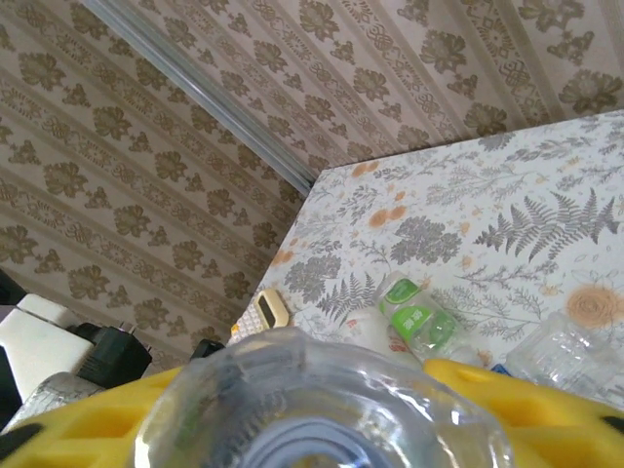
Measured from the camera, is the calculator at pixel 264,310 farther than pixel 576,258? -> Yes.
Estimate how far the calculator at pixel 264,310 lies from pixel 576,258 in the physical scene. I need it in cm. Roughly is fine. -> Approx. 52 centimeters.
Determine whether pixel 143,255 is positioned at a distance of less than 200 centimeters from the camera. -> Yes.
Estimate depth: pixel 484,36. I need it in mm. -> Approx. 489 millimeters.
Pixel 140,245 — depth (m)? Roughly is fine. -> Approx. 0.77 meters.
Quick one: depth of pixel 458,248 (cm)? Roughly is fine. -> Approx. 53 centimeters.
